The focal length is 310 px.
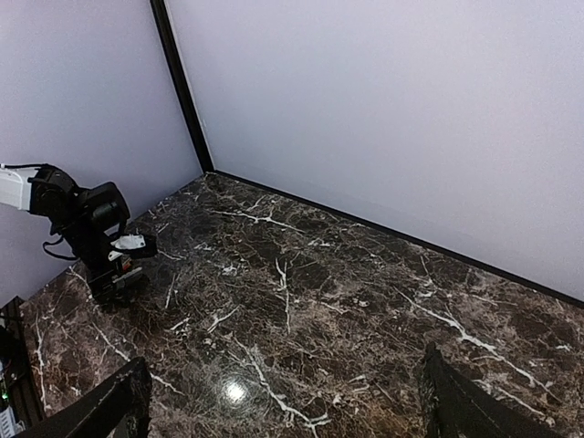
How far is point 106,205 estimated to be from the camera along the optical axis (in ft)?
1.482

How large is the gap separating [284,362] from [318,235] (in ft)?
0.914

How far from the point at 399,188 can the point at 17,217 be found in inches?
35.18

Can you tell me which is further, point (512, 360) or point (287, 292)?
point (287, 292)

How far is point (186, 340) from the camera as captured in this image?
1.556ft

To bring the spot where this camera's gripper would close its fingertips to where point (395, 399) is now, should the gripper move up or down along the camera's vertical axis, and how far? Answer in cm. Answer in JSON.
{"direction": "down", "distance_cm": 18.1}

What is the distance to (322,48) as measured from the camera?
0.496 metres

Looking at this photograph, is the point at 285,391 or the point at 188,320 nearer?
the point at 285,391

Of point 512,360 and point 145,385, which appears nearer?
point 145,385

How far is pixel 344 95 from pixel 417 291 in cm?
36.2

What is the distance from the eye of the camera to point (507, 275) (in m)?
0.447

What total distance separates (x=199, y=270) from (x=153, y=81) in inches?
22.43

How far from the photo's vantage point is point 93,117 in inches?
27.30

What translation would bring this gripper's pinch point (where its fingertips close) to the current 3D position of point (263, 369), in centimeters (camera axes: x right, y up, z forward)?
(-3.0, -16.4, 32.3)

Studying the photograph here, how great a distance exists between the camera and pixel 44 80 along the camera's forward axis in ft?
1.831

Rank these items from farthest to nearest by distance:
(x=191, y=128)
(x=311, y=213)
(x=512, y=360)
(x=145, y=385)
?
(x=191, y=128) > (x=311, y=213) > (x=512, y=360) > (x=145, y=385)

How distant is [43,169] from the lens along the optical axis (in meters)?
0.402

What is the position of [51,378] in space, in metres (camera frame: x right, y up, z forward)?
(-0.439, -0.300, 0.425)

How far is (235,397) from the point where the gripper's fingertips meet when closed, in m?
0.357

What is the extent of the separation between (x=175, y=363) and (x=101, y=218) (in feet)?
0.859

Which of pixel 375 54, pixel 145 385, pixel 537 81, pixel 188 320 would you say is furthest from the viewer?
pixel 188 320

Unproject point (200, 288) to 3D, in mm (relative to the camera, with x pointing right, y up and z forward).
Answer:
(-157, -130, 568)

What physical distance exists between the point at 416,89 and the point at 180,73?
0.680 metres

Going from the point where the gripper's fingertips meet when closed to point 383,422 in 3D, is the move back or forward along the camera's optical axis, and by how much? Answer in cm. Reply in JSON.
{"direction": "forward", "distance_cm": 22.8}

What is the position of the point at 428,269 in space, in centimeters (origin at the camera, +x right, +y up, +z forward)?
(25.3, -8.7, 50.2)

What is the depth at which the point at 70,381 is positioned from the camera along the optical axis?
41.9cm

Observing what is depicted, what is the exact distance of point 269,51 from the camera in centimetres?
57.6
